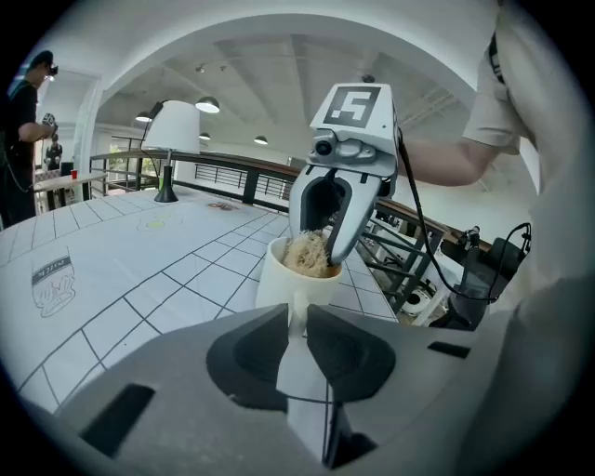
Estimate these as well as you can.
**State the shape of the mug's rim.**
The mug's rim is round.

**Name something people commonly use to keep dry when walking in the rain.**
An umbrella.

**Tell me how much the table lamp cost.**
I can't tell the lamp's price from the photo.

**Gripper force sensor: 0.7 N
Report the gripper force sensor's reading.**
The gripper force sensor reads 0.7 N.

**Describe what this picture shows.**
A fisheye view shows a gripper at the bottom holding a white mug by its handle while another gripper holds a tan, fuzzy item in the mug, above a white table with black grid lines, with people and a lamp nearby.

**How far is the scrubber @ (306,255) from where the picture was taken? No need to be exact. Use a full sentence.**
The scrubber @ (306,255) is at a depth of 13 cm.

